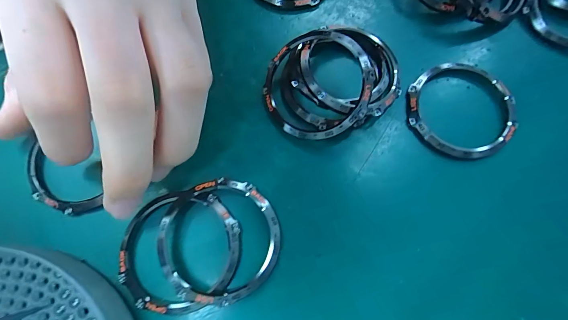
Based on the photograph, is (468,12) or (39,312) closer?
(39,312)

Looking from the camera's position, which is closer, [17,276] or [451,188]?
[17,276]

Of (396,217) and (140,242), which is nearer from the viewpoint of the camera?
(140,242)

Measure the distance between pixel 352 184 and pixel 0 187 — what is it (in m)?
0.198

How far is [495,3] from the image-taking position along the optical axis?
0.528 ft

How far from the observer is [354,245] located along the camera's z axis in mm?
233

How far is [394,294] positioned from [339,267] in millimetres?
44

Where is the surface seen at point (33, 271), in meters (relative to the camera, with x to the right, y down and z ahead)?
(-0.095, 0.042, 0.118)

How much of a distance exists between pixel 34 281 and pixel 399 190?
0.592 feet

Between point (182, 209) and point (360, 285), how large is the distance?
0.161m

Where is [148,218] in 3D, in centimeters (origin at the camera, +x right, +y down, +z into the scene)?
(-5.7, 2.5, 13.0)

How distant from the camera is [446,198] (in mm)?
153

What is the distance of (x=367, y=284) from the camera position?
8.99 inches

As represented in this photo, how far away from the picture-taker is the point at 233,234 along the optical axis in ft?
0.414

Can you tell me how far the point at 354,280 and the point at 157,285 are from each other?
15.9 cm

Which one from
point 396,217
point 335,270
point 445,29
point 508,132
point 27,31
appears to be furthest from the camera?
point 335,270

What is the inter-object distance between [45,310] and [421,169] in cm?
17.2

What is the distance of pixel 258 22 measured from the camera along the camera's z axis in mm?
217

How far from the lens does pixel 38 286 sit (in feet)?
0.381

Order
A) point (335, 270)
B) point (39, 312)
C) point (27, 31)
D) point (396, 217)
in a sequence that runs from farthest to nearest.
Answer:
1. point (335, 270)
2. point (396, 217)
3. point (39, 312)
4. point (27, 31)

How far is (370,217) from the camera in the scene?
0.217 m

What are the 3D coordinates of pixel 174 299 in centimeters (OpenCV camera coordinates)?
(-4.2, 5.3, 11.8)

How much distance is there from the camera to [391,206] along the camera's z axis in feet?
0.659
